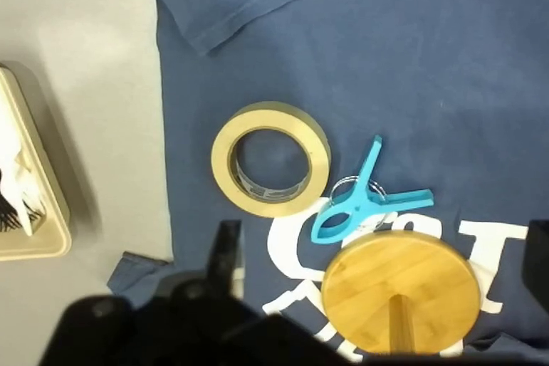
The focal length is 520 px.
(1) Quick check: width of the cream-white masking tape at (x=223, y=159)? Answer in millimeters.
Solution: My estimate is 115 millimeters.
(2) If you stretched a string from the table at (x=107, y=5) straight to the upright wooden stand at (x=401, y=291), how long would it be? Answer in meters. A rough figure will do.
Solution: My estimate is 0.40 meters.
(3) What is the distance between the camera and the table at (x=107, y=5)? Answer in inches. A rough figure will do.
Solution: Roughly 19 inches.
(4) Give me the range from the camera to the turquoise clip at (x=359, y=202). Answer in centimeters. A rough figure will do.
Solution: Close to 49 centimeters.
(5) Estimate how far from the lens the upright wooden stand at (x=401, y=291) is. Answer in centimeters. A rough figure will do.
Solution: That's 55 centimeters.
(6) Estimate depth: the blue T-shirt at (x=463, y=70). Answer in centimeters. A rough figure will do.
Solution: Maybe 45 centimeters.
